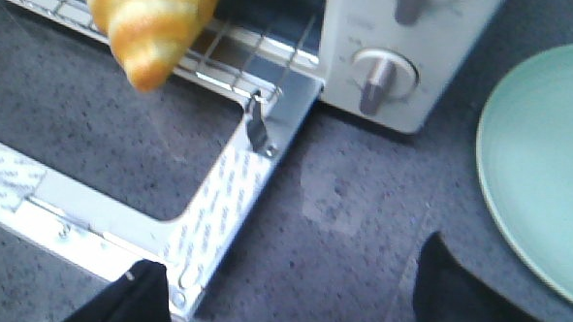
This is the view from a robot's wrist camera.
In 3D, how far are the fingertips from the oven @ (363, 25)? The gap is 0.152 metres.
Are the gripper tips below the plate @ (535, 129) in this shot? Yes.
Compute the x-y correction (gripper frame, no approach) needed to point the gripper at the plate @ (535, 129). The gripper should go 0.168 metres right and 0.024 metres down.
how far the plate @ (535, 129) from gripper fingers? The plate @ (535, 129) is 0.272 metres away.
